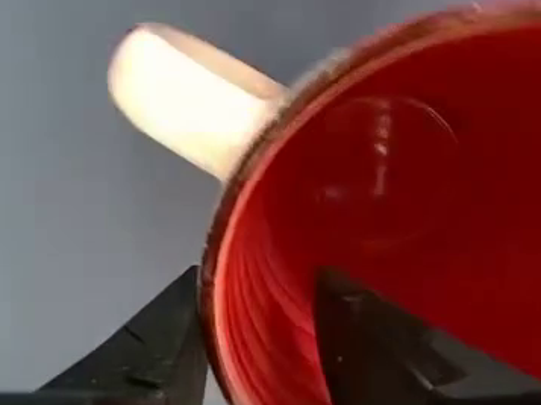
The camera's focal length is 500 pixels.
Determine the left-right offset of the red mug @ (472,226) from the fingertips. For the red mug @ (472,226): 5.6 centimetres right.
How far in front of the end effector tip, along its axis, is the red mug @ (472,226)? About 2.8 centimetres.
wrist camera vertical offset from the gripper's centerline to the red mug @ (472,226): 0.5 centimetres up relative to the gripper axis.
